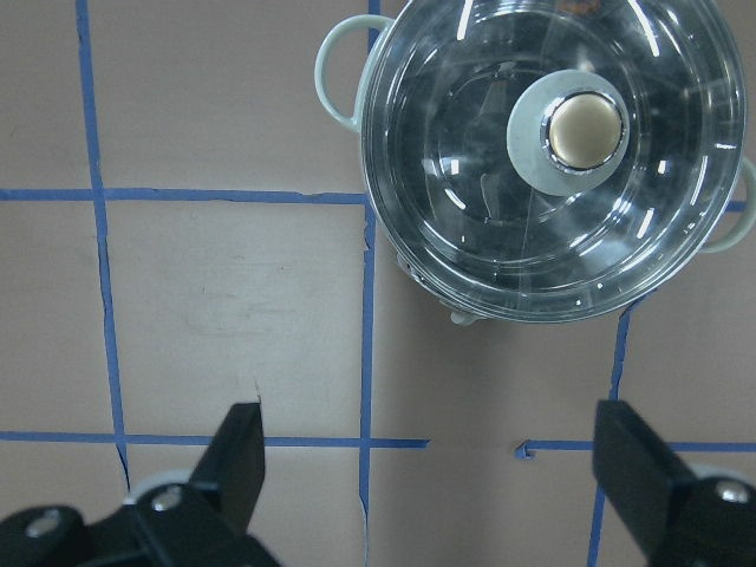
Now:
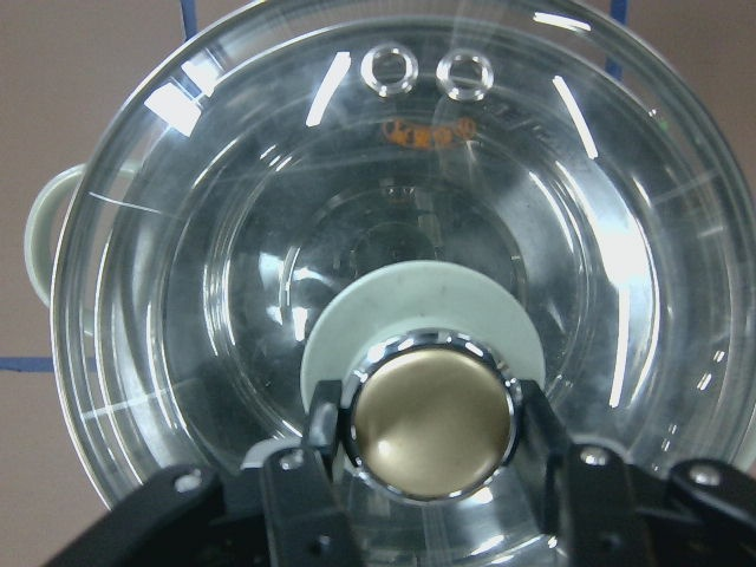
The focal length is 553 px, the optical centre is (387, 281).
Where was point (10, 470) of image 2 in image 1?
[212, 282]
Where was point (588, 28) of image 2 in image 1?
out of view
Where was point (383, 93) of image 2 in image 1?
out of view
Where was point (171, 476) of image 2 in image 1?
on the gripper
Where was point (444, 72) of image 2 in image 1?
out of view
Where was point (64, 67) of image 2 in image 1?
out of view
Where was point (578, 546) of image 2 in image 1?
on the gripper
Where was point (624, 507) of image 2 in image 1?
on the gripper
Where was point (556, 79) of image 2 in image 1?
out of view
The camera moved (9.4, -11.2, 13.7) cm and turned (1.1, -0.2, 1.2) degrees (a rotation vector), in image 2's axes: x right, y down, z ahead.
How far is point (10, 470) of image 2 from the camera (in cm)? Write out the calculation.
In image 1: (212, 282)
Lens distortion: small
Without the rotation = (212, 282) rotated by (-1.1, 0.2, -1.2) degrees = (214, 296)
Parallax in x = 214 - 10 = 204 px
Pixels from centre = 214 - 387 = -173 px
Depth = (focal length × move right - pixels from centre × move ahead) / parallax = (553 × 9.4 - (-173) × 13.7) / 204 = (5198.2 - (-2370.1)) / 204 = 7568.3 / 204 = 37.1 cm
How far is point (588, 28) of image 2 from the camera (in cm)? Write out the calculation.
In image 1: out of view, so can't triangulate
Depth ≈ 17.8 cm
